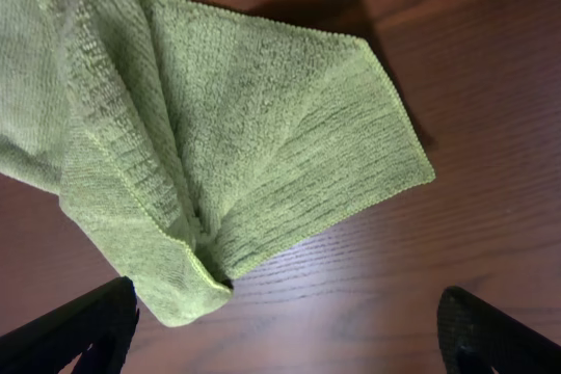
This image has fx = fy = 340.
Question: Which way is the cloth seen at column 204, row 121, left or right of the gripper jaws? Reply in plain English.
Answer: Left, I think.

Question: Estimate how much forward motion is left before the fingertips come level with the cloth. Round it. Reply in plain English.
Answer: 11 cm forward.

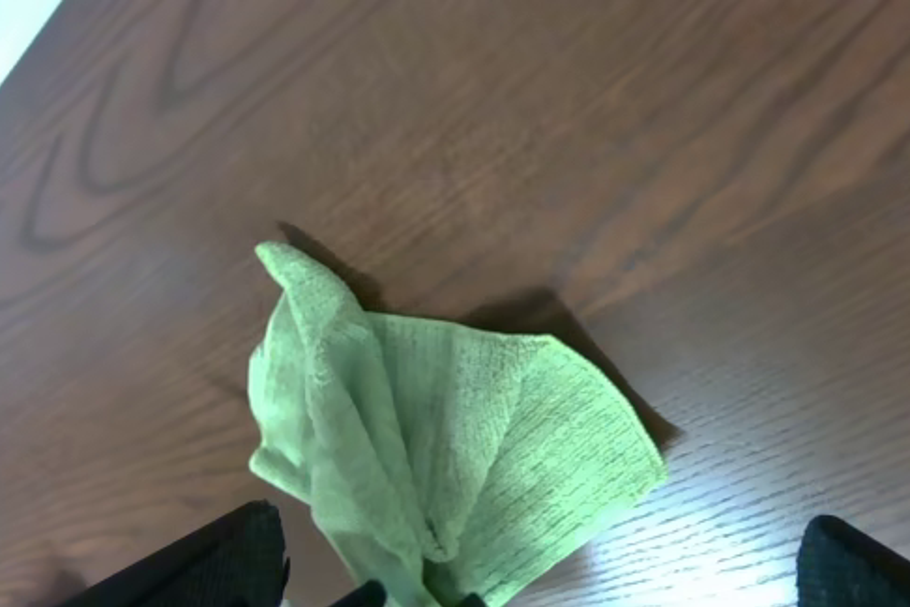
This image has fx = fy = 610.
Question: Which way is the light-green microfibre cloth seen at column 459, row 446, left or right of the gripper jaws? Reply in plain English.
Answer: Left, I think.

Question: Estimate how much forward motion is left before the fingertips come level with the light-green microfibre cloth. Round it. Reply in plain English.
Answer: 19 cm forward.

